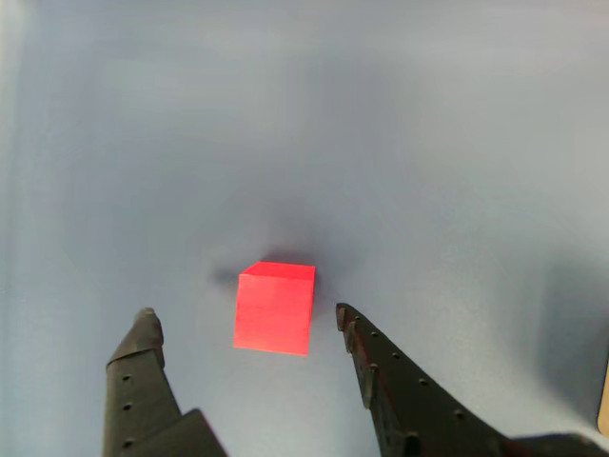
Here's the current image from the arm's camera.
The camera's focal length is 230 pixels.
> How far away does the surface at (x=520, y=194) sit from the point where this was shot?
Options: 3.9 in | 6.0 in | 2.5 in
6.0 in
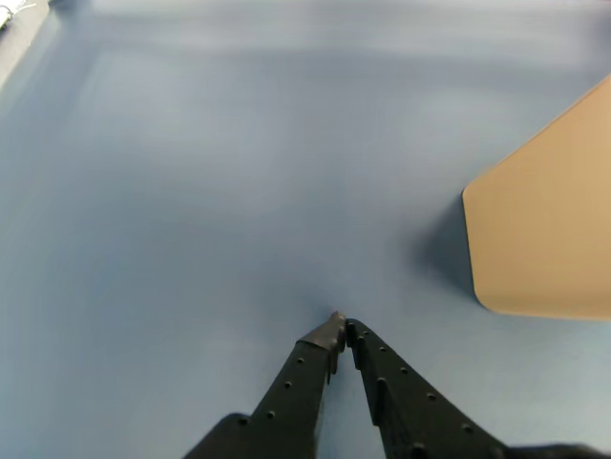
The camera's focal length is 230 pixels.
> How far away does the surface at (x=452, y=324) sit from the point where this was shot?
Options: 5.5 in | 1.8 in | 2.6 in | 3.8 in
5.5 in
